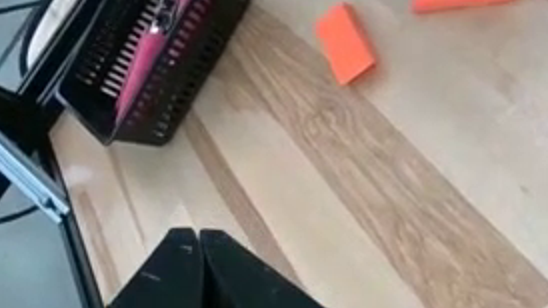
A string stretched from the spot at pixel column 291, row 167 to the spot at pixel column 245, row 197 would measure 1.4 in.
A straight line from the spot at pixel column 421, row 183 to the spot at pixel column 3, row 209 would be 18.1 in long.
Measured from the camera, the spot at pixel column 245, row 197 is 15.9 in away.
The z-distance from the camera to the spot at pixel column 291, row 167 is 15.3 in.
